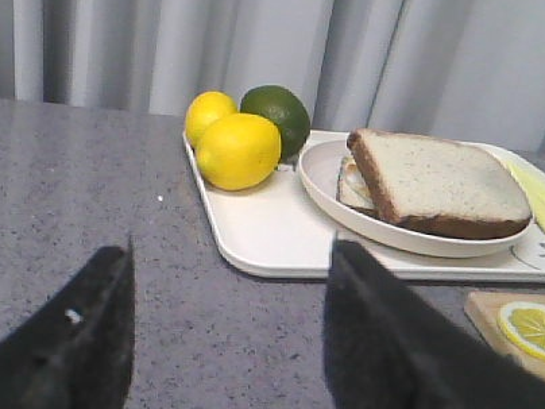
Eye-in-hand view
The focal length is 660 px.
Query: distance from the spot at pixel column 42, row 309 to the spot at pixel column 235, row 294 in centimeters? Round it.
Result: 36cm
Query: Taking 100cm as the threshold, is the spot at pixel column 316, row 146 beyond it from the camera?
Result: No
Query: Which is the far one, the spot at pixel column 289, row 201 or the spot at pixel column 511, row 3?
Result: The spot at pixel column 511, row 3
